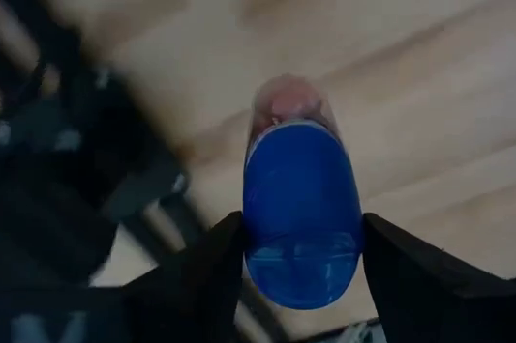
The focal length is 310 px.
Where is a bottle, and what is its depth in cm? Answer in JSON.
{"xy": [303, 213], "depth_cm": 9.2}
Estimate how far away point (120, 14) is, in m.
0.238
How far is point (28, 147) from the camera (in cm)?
26.0
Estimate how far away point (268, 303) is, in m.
0.416
